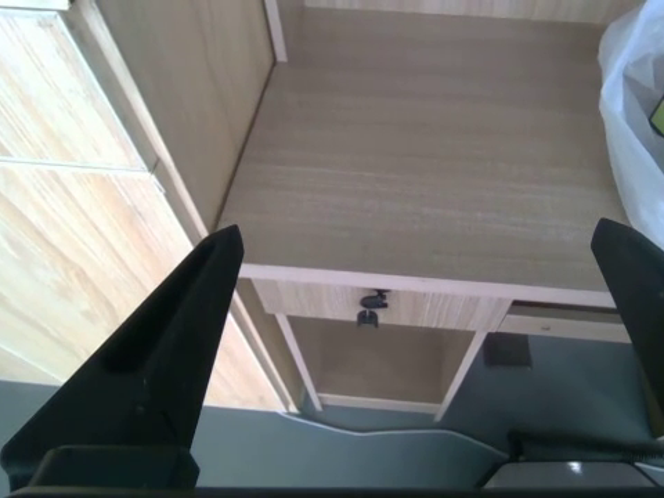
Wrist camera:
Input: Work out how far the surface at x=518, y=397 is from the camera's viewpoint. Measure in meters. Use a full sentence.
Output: Along the camera's viewing axis, the surface at x=518, y=397 is 1.018m out.
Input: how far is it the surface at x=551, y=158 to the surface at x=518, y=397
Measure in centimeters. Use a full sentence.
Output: The distance separating the surface at x=551, y=158 and the surface at x=518, y=397 is roughly 70.0cm.
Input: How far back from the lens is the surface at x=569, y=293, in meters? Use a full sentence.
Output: Along the camera's viewing axis, the surface at x=569, y=293 is 0.413m out.
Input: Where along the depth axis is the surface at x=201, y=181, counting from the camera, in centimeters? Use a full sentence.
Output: The range from the camera to the surface at x=201, y=181 is 44.0cm.
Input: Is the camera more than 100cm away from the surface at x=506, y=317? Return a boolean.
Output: False
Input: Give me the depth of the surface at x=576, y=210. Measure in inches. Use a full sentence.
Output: The camera is separated from the surface at x=576, y=210 by 18.2in.
